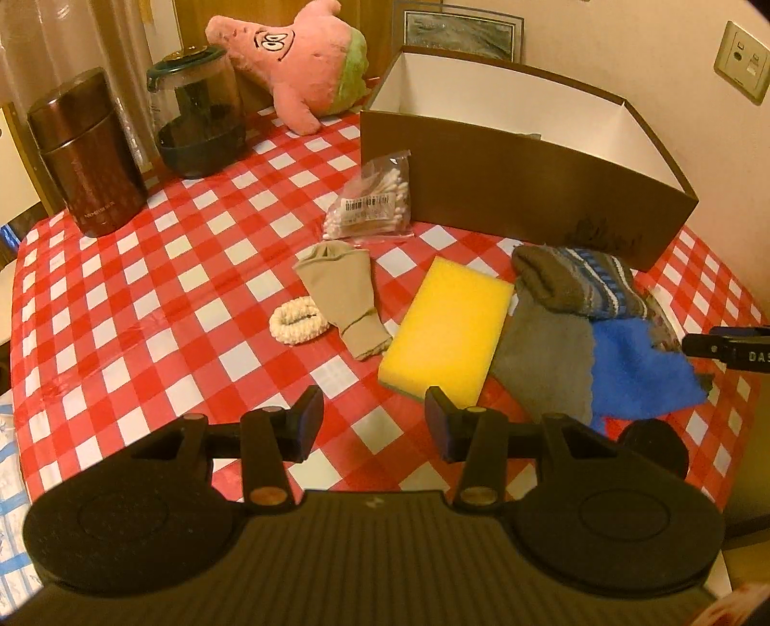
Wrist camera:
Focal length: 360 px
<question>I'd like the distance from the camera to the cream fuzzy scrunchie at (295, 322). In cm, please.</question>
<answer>28.8 cm</answer>
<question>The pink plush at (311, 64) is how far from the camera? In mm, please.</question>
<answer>383 mm</answer>
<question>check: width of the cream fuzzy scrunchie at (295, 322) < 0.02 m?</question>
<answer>no</answer>
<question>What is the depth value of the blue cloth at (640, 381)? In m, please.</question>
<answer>0.229 m</answer>
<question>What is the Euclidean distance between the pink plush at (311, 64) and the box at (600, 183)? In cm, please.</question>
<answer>36.9 cm</answer>
